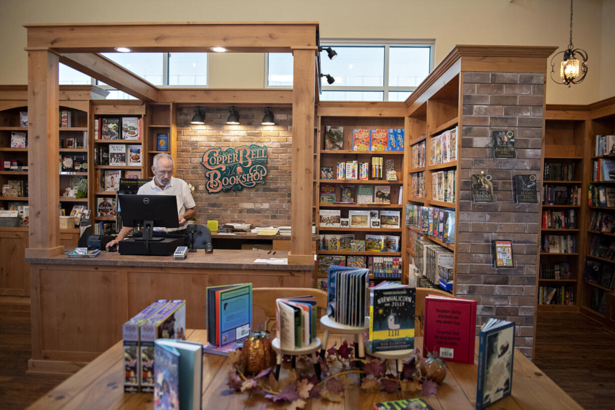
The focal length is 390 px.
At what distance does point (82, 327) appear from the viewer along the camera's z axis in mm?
3297

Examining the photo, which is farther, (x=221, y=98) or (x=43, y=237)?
(x=221, y=98)

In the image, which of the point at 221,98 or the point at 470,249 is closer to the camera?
the point at 470,249

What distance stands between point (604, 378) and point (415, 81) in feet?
15.2

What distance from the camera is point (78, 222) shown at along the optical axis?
5.73 metres

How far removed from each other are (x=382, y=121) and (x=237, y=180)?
7.72 ft

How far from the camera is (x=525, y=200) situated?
3.01 metres

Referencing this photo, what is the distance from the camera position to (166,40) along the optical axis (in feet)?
10.5

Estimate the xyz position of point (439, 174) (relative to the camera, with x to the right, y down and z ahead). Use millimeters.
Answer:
(1286, -294, 3836)

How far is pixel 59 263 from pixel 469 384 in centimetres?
324

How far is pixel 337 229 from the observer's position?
5738 mm

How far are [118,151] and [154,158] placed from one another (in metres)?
2.18

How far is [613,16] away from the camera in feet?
18.7

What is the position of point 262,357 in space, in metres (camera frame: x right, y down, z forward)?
(-0.17, 0.57, 1.47)

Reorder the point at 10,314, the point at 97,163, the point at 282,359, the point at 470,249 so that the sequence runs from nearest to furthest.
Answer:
1. the point at 282,359
2. the point at 470,249
3. the point at 10,314
4. the point at 97,163

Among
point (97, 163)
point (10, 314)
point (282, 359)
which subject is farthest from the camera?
point (97, 163)

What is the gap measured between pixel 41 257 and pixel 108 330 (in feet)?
2.75

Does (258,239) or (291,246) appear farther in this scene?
(258,239)

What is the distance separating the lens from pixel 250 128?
19.7ft

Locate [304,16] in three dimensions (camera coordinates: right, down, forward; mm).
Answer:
(-43, -2958, 6160)

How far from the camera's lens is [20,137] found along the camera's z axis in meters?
5.84

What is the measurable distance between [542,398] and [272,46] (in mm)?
2854

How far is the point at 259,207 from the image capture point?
6.03m
